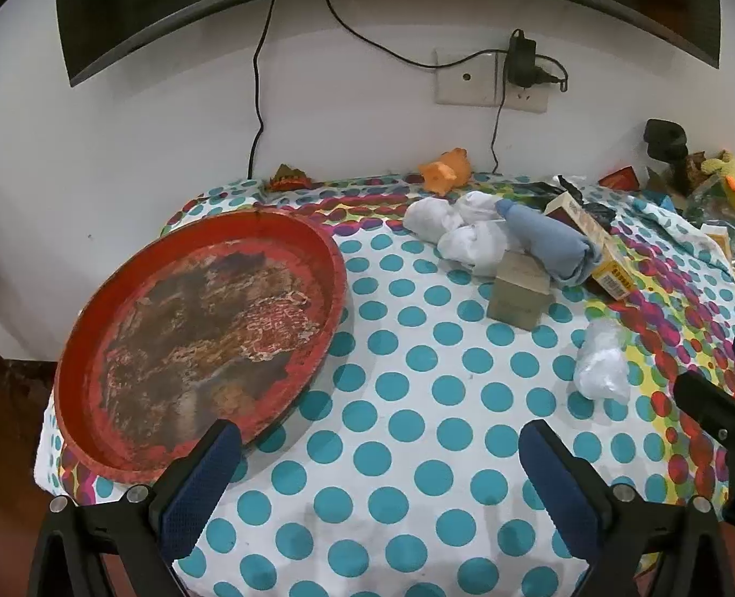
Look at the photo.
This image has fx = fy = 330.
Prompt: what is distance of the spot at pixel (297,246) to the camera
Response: 36.0 centimetres

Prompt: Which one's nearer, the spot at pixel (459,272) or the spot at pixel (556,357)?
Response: the spot at pixel (556,357)

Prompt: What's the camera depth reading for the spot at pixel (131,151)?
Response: 43.3 centimetres

